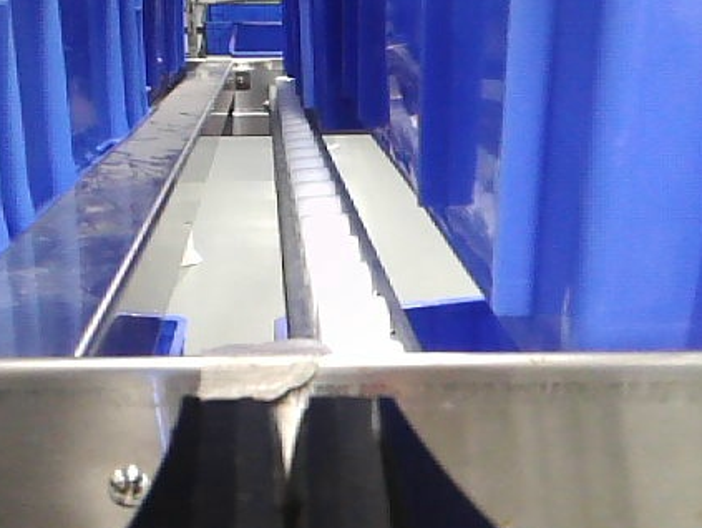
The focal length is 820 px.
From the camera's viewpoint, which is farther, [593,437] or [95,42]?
[95,42]

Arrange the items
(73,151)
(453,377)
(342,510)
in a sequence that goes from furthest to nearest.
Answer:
(73,151), (453,377), (342,510)

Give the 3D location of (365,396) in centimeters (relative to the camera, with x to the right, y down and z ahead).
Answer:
(0.3, 2.8, 17.8)

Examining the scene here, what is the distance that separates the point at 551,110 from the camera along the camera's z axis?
18.6 cm

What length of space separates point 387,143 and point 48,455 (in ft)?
1.211

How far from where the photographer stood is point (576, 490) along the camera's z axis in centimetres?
18.6

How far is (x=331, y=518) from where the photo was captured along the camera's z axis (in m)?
0.086

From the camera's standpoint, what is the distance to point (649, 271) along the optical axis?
17.7 cm

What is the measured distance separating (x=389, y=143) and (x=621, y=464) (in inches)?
13.51

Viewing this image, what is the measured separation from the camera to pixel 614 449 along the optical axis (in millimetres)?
187

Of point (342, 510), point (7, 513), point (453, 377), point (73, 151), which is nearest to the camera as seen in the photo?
point (342, 510)

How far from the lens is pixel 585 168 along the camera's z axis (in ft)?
0.569

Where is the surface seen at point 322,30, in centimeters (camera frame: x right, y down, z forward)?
(-2.3, -18.7, 65.2)

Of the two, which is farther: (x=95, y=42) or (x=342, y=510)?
(x=95, y=42)

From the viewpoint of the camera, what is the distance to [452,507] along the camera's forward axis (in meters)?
0.086

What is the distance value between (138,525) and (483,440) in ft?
0.379

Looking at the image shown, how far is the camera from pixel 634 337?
0.180m

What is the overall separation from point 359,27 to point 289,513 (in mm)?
452

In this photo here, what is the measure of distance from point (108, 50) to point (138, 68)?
161 mm

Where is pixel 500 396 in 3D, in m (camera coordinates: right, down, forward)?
(0.033, 0.029, 0.186)

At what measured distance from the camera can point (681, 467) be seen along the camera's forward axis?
189 mm

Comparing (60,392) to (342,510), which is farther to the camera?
(60,392)
